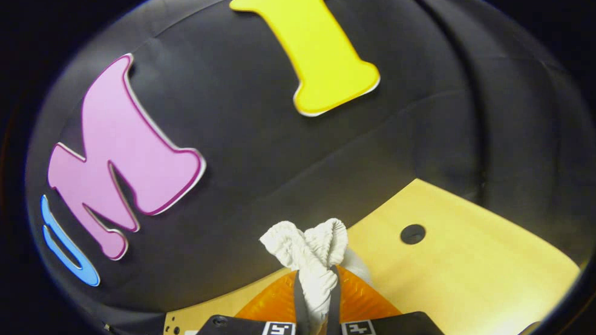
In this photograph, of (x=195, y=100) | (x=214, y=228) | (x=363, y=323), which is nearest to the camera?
(x=363, y=323)

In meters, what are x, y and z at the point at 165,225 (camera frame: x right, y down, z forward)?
(-0.235, 0.106, 0.267)

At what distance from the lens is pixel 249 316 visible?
6.3 centimetres

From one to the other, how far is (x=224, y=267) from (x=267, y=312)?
377mm

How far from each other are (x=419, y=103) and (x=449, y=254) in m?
0.360

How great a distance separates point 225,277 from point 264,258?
0.413 ft

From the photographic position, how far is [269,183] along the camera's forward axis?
1.026ft

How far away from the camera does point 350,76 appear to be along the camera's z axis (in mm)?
275

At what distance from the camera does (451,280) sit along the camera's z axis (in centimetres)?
18.6

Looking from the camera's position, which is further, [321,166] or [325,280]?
[321,166]

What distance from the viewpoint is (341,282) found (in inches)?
3.92

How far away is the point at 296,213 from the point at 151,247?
311mm

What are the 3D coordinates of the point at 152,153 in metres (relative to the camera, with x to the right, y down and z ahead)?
(-0.208, -0.028, 0.219)

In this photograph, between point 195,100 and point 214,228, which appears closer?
point 195,100

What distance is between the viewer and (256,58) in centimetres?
22.3

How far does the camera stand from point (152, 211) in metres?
0.246

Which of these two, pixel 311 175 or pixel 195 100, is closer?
pixel 195 100

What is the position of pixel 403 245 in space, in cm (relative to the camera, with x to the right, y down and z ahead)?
(21.2, 17.3, 31.8)

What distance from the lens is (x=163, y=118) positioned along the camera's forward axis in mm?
209

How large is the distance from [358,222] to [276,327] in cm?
44.2

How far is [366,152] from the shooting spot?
1.177 ft

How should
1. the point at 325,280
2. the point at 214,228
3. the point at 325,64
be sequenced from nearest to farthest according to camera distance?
the point at 325,280 → the point at 325,64 → the point at 214,228
